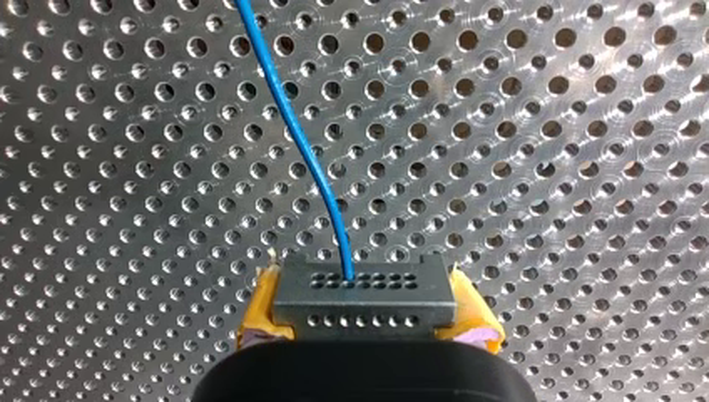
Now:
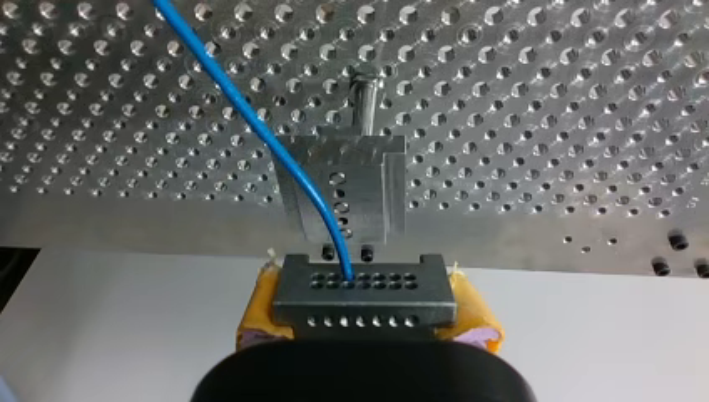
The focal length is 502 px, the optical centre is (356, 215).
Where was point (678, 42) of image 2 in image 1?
out of view
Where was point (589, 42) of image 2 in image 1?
out of view
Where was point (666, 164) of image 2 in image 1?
out of view
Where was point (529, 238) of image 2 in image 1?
out of view
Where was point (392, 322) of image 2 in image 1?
moved
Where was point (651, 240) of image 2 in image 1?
out of view
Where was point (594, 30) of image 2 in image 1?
out of view
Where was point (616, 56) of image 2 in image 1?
out of view
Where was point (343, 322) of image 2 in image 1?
moved
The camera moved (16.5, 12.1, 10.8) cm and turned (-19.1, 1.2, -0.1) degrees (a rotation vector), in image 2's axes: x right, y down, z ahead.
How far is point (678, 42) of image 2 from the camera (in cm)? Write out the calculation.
Same point in image 1: out of view, so can't triangulate
Estimated depth ~ 24.2 cm
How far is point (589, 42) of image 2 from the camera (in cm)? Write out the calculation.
Same point in image 1: out of view, so can't triangulate
Estimated depth ~ 24.5 cm
